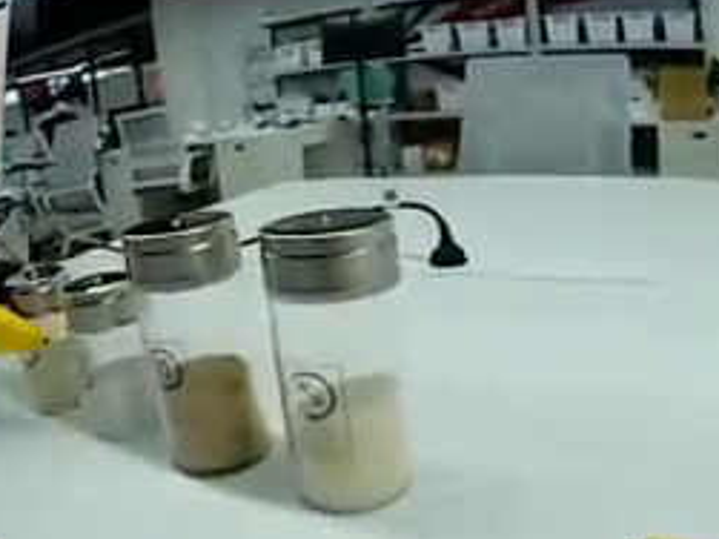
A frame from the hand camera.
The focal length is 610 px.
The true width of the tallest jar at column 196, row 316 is 4.8 centimeters.
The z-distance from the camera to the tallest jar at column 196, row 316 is 26.4 centimeters.
